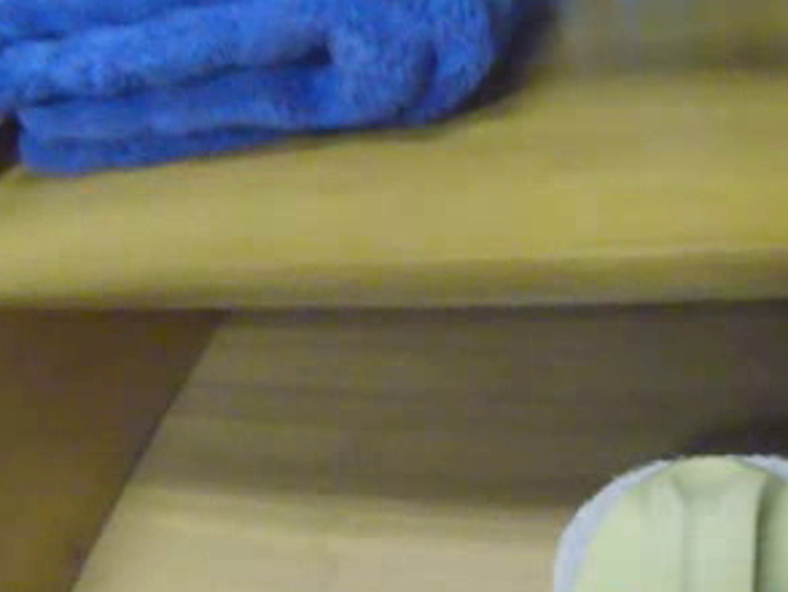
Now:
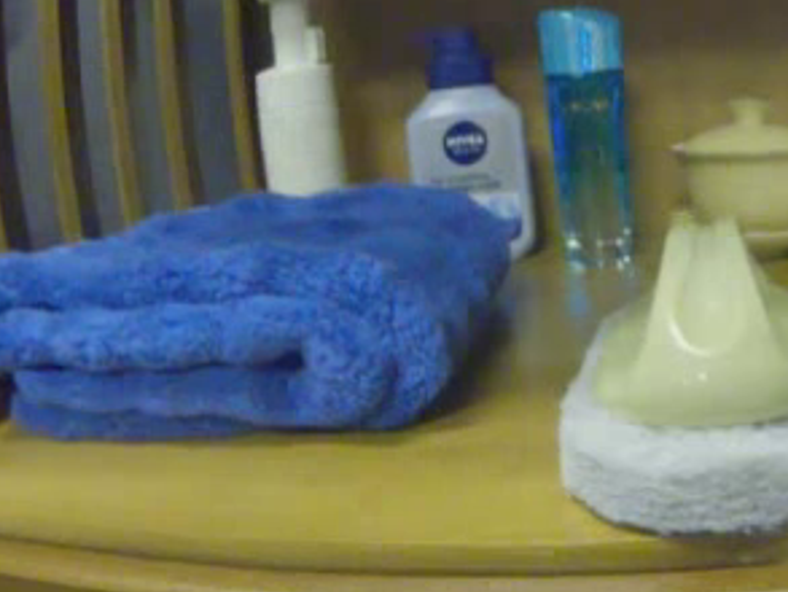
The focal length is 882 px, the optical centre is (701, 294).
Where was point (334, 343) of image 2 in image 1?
[364, 33]
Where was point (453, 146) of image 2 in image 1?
out of view
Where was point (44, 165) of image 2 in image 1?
out of view
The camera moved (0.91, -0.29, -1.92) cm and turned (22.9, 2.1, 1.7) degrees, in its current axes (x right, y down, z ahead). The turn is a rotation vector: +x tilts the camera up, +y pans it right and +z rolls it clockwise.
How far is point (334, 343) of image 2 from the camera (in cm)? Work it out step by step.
In image 1: (364, 33)
Lens distortion: too large to triangulate
Depth by eye ≈ 22.3 cm
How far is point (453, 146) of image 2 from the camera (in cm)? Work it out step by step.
In image 1: out of view, so can't triangulate
Depth by eye ≈ 43.3 cm
